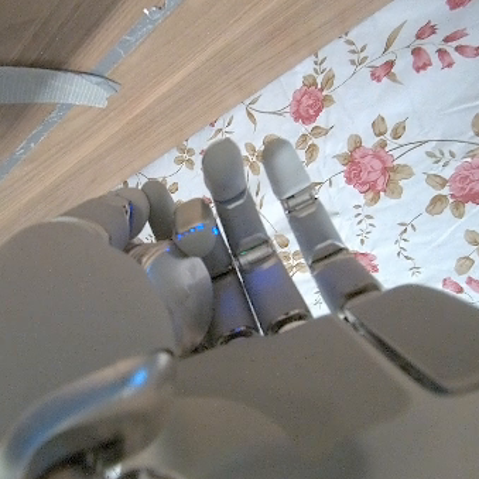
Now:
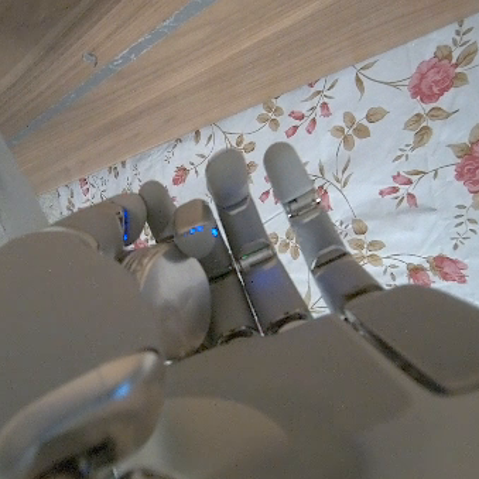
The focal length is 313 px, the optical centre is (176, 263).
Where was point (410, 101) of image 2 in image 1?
[294, 124]
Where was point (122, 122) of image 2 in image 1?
[46, 194]
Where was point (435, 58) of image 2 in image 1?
[305, 86]
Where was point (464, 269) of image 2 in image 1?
[374, 259]
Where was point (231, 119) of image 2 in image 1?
[151, 166]
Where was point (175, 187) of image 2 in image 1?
hidden
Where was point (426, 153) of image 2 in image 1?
[318, 166]
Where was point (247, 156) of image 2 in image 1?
[173, 196]
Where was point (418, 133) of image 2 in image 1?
[308, 150]
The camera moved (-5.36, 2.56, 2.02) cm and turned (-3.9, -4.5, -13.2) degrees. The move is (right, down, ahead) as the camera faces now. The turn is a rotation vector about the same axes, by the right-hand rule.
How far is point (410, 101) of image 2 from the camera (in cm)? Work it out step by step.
Same point in image 1: (294, 124)
Lens distortion: small, but non-square pixels can throw off triangulation
Depth by eye ≈ 39.2 cm
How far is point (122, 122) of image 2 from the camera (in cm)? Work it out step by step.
Same point in image 1: (46, 194)
Lens distortion: small, but non-square pixels can throw off triangulation
Depth by eye ≈ 50.1 cm
